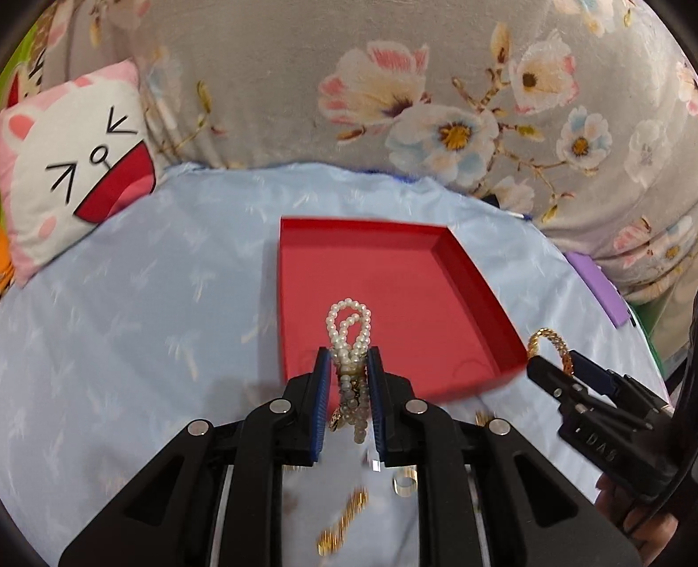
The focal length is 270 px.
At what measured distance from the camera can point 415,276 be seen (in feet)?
1.189

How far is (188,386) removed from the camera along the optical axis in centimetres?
20.1

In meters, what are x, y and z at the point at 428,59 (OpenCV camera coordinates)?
(0.129, -0.363, 0.317)

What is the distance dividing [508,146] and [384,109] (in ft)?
0.861

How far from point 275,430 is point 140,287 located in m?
0.308

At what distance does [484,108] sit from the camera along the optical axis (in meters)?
0.373

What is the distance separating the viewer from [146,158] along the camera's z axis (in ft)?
1.172

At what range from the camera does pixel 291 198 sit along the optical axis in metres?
0.425

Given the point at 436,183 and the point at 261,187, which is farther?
the point at 436,183

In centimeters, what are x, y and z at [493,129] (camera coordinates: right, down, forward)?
(27.7, -29.4, 40.8)

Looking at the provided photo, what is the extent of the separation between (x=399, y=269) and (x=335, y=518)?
303 millimetres

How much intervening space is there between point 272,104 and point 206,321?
1.255ft

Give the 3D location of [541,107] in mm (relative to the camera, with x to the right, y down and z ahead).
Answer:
(368, -335, 338)

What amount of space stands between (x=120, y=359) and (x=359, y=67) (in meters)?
0.515

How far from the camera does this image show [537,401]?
0.247 m

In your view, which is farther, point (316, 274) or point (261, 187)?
point (261, 187)

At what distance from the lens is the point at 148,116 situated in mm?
375

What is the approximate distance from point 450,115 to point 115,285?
23.12 inches

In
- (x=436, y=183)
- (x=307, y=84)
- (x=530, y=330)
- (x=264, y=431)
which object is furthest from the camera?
(x=436, y=183)

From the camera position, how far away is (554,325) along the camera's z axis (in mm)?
347

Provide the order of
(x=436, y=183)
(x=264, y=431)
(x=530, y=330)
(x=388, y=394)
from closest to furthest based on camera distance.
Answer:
1. (x=264, y=431)
2. (x=388, y=394)
3. (x=530, y=330)
4. (x=436, y=183)

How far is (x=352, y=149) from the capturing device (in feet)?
1.577

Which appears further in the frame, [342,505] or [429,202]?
[429,202]
